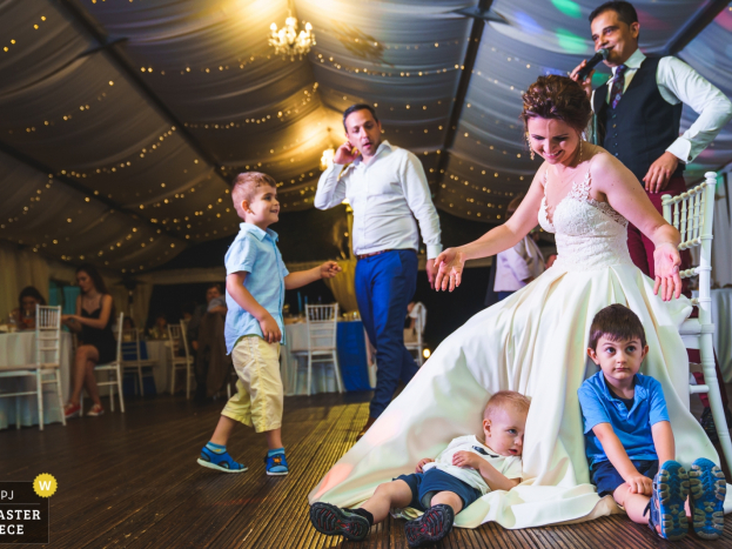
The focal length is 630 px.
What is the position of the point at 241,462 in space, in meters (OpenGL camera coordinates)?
(-0.52, -0.79, -2.64)

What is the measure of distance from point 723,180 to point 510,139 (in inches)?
131

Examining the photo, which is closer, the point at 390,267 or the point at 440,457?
the point at 440,457

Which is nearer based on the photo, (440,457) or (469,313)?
(440,457)

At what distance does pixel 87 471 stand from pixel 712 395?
2.38 metres

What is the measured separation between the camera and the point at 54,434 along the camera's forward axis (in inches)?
175

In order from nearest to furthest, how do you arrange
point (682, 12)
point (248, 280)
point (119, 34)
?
point (248, 280), point (682, 12), point (119, 34)

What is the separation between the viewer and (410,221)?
9.96 feet

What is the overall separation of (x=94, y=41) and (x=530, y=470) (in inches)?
217

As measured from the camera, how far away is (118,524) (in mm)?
1686

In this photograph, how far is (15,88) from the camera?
5528 millimetres

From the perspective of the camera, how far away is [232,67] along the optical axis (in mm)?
6525

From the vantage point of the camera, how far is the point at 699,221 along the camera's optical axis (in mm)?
1974

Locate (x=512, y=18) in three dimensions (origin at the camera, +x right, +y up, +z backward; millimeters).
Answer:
(1218, 2123, -5189)

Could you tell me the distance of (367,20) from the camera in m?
5.72

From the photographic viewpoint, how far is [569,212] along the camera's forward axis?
1.83 meters

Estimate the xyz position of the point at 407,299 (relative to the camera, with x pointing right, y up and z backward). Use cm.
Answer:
(19, -12, -295)

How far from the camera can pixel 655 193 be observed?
2.29m

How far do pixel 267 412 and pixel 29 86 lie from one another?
15.3 ft

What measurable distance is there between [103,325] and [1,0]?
2.77 m

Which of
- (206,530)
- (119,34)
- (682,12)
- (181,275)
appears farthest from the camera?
(181,275)

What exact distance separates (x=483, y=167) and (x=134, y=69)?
5.18 m

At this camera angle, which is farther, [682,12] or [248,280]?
[682,12]
